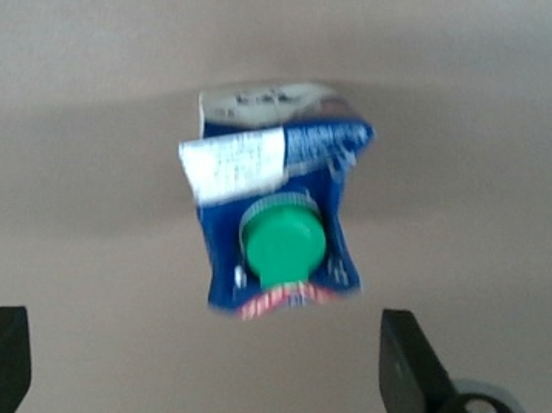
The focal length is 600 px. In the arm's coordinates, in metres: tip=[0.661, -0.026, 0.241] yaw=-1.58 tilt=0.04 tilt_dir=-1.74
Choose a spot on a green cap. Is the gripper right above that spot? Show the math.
Green cap: pixel (284, 239)
Spot straight below the gripper: (208, 285)
Offset right in the image ≈ 0.027 m
Offset up in the image ≈ 0.019 m
Image right, in the arm's axes = (cos(yaw), sin(yaw)) = (cos(-1.58), sin(-1.58)) = (-0.009, -1.000)
Image up, in the arm's axes = (-sin(yaw), cos(yaw)) = (1.000, -0.009)
Move = offset right * image right + offset up * image up = 0.027 * (-0.009, -1.000) + 0.019 * (1.000, -0.009) = (0.019, -0.027) m
Target = tip + move = (0.661, -0.026) + (0.019, -0.027) = (0.680, -0.053) m
Length of the move = sqrt(0.019^2 + (-0.027)^2) = 0.033 m
Lined up (within 0.02 m)? 0.033 >= 0.02, so no
